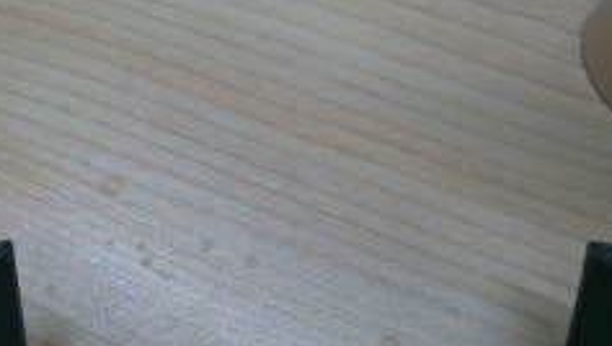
Judging from the image, how far is the surface at (463, 274) from the surface at (556, 246)?
(A) 0.020 m (B) 0.009 m
=> A
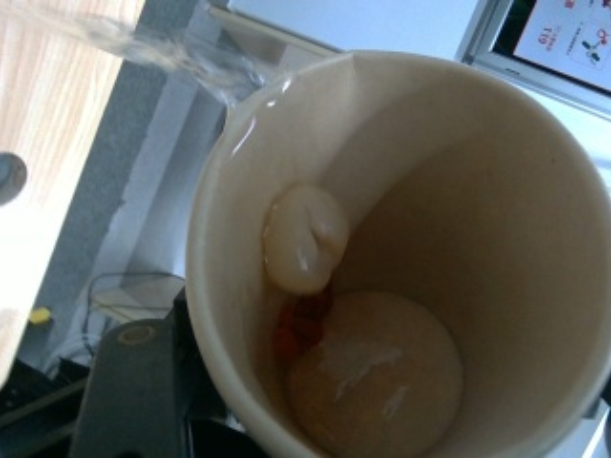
Judging from the image, how far is the surface at (92, 273) from the surface at (600, 56)?
(A) 1.876 m (B) 3.696 m (C) 2.633 m
=> A
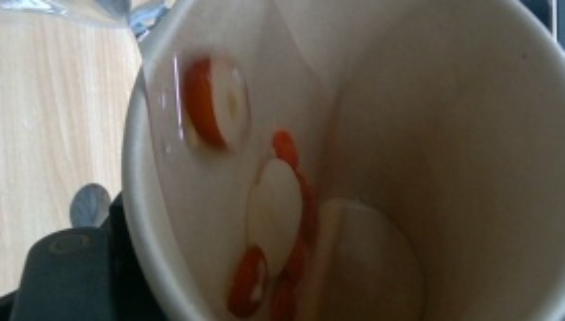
Judging from the image, how far is the surface at (64, 173) from the surface at (114, 157)?
(A) 0.060 m (B) 0.086 m
=> A
